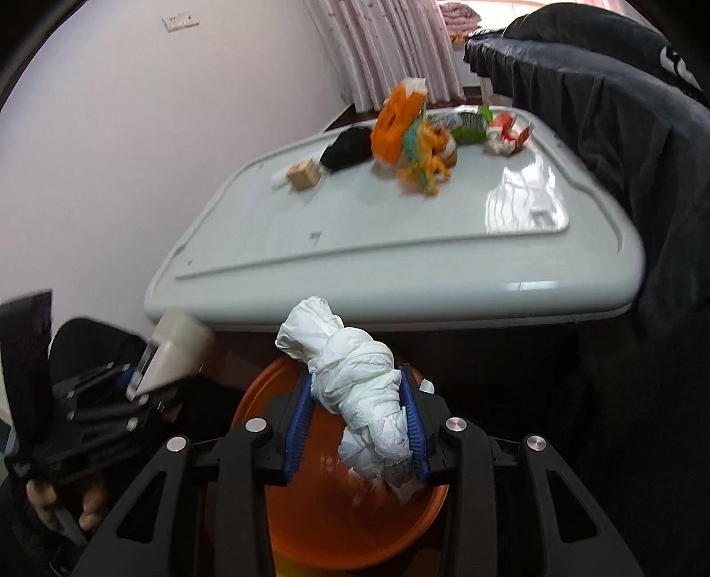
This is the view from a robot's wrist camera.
Distance of pixel (163, 269) from the lens? (Unit: millimeters) Tell me briefly.
The estimated depth of pixel (163, 269) from the camera is 380 mm.

Distance of pixel (127, 260) from the lens? (Unit: millimeters) Tell me briefly.
The estimated depth of pixel (127, 260) from the camera is 519 mm.

Distance of pixel (468, 199) from the lens? (Unit: millimeters) Tell me briefly.
The estimated depth of pixel (468, 199) from the camera is 240 mm.

Distance of pixel (274, 526) from the lens? (Unit: millimeters) Tell me briefly.
The estimated depth of pixel (274, 526) from the camera is 207 mm.

Distance of pixel (522, 173) from the lens? (Unit: millimeters) Tell me briefly.
The estimated depth of pixel (522, 173) from the camera is 242 mm.

